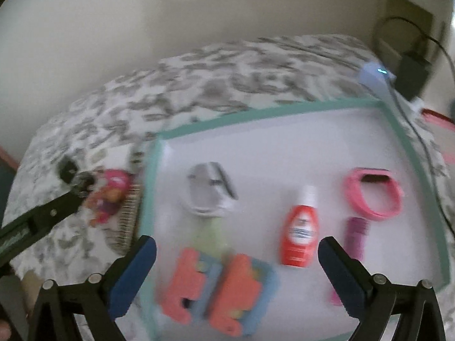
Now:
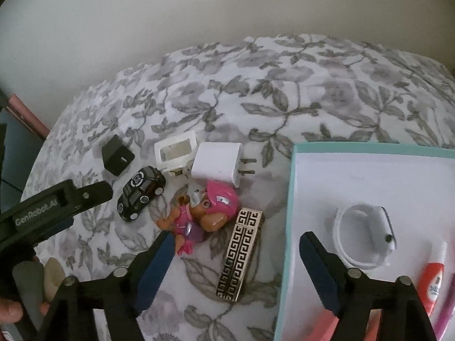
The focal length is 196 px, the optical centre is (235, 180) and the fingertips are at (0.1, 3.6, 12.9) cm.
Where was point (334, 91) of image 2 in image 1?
[210, 88]
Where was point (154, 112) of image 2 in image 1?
[92, 134]
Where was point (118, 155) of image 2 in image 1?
[67, 168]
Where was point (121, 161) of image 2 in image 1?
[69, 173]
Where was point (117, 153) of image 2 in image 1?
[66, 167]
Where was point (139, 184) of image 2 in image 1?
[78, 184]
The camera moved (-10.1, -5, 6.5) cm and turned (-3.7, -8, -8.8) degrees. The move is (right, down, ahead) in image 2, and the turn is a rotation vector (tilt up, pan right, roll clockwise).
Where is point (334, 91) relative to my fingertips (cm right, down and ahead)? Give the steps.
In image 1: (210, 88)
Lens distortion: too large to triangulate
Estimated depth ≈ 20.7 cm
Right of the camera ≈ 12.5 cm
Down from the camera ≈ -11.2 cm
From the fingertips = (right, down, depth) - fingertips = (12.5, -11.2, 20.7) - (0.1, 3.6, 12.9) = (12.4, -14.8, 7.8) cm
Is that point where the fingertips would close? no
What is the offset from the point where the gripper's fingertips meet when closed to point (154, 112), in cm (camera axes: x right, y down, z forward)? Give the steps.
In image 1: (92, 134)
Lens distortion: too large to triangulate
Estimated depth ≈ 28.3 cm
Right of the camera ≈ -13.0 cm
Down from the camera ≈ -10.8 cm
From the fingertips = (right, down, depth) - fingertips = (-13.0, -10.8, 28.3) - (0.1, 3.6, 12.9) = (-13.1, -14.4, 15.4) cm
Is that point where the fingertips would close? no
